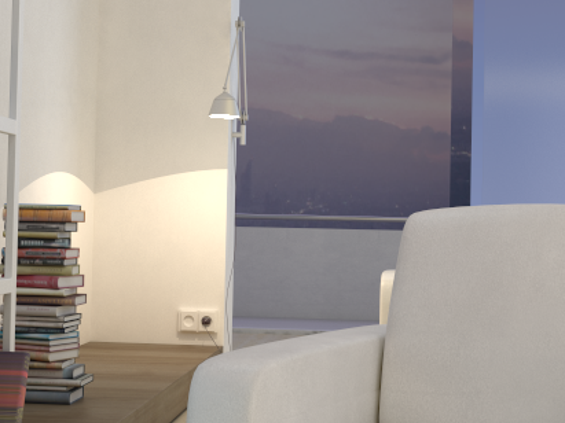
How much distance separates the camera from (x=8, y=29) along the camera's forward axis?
4.93 meters

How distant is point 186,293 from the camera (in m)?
6.39

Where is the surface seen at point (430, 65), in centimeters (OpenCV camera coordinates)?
(191, -189, 1570)

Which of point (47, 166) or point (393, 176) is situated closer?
point (47, 166)

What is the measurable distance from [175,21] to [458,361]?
168 inches

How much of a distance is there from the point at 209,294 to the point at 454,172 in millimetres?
10532

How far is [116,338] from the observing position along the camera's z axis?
6.42 meters

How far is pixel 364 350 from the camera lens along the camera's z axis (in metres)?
2.50

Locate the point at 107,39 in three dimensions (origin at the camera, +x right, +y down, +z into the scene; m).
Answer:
(-0.93, -0.92, 6.44)

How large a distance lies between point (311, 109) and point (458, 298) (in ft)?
40.0

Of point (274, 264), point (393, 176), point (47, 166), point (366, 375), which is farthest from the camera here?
point (393, 176)

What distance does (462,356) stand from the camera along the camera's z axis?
2.46 meters

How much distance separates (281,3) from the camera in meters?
14.3

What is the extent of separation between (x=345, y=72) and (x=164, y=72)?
866cm

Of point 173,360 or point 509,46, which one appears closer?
point 173,360

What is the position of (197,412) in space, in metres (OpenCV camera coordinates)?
(-0.15, 0.34, 2.08)

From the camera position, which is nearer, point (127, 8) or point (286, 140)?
point (127, 8)

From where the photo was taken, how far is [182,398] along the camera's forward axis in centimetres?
510

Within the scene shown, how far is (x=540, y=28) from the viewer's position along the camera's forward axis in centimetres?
883

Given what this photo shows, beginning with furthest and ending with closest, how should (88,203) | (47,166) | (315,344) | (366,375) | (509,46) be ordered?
1. (509,46)
2. (88,203)
3. (47,166)
4. (366,375)
5. (315,344)

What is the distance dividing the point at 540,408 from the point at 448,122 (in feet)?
45.0

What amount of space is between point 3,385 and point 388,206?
1202 centimetres

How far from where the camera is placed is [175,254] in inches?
252
